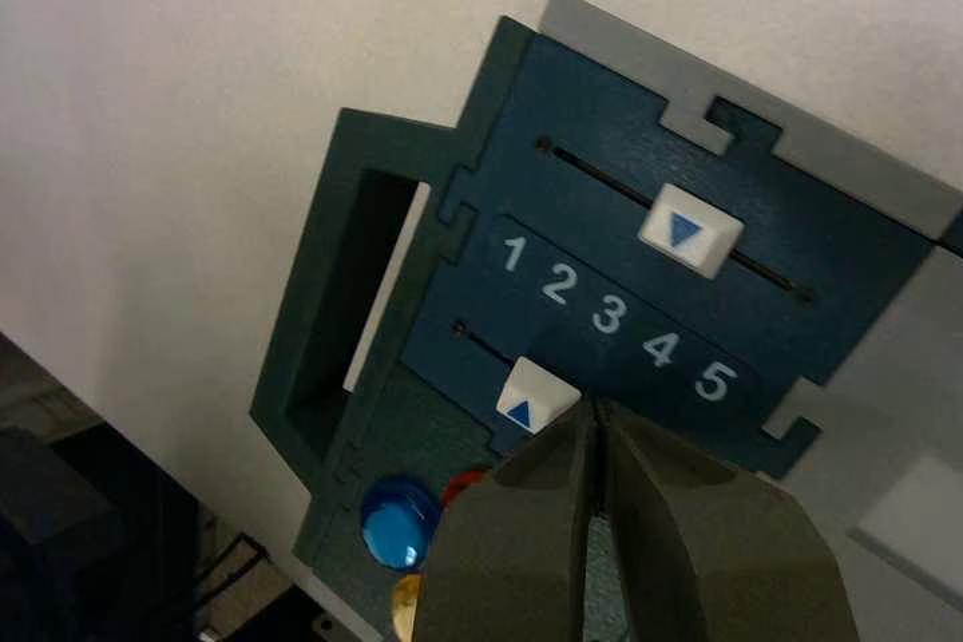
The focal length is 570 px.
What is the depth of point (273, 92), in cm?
28.2
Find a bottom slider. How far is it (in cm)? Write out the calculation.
Pixel: (539, 396)
Endpoints: (519, 427), (552, 374)
Apparent size = √((552 - 519)² + (427 - 374)²) = 62 px
Physical size ≈ 1.6 cm
Depth = focal length × physical size / apparent size = 570 × 1.6 / 62 = 14.7 cm
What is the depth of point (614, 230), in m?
0.138
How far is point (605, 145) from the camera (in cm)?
13.5
